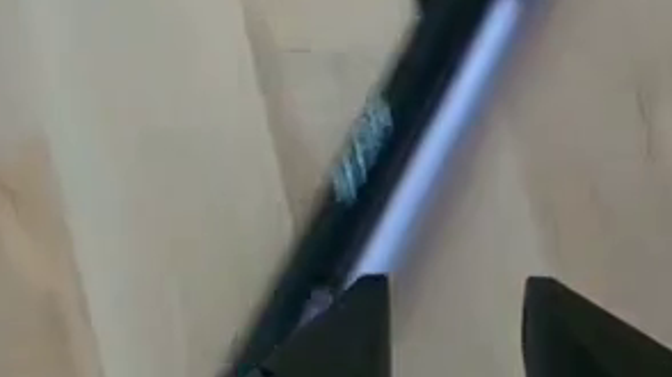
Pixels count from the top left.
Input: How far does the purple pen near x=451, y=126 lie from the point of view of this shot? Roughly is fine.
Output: It's 143mm away.
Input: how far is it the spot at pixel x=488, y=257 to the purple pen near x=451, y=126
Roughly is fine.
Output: About 27mm, straight-line.
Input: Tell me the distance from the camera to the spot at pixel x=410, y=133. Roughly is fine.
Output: The depth is 142mm.
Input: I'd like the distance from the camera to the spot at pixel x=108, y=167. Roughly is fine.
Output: 152mm or so.
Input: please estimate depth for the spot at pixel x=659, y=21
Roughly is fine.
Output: Its depth is about 145mm.
